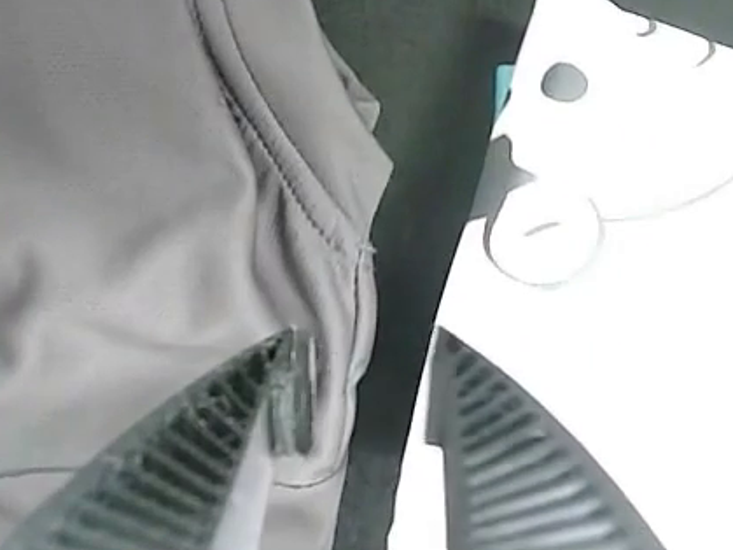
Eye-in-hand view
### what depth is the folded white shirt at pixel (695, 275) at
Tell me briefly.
21.5 cm or so.

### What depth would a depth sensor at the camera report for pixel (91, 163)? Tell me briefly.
Approximately 16.3 cm.

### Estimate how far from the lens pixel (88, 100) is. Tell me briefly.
18.5 cm or so.

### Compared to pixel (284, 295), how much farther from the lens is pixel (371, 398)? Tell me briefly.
Roughly 5.4 cm farther from the camera.

